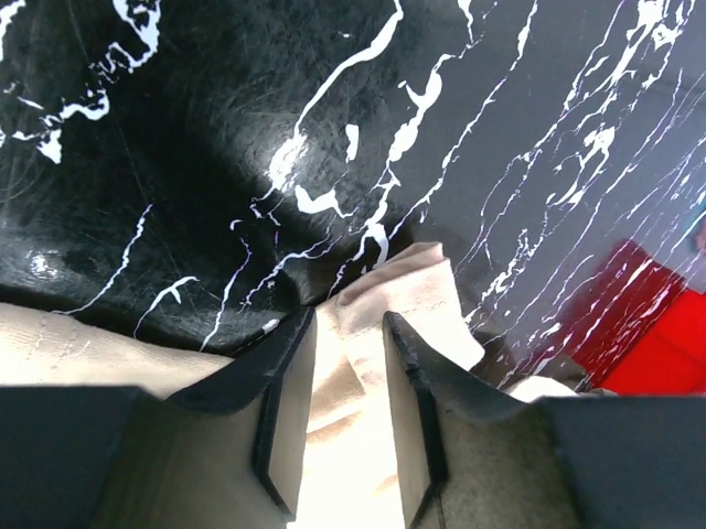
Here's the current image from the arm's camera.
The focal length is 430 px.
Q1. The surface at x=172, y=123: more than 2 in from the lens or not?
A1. Yes.

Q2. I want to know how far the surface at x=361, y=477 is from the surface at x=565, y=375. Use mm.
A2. 240 mm.

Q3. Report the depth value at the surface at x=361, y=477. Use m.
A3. 0.253 m.

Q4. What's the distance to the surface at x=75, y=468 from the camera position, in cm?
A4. 3.0 cm.

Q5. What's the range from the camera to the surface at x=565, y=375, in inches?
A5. 15.6 in.

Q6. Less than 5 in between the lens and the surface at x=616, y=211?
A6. No.

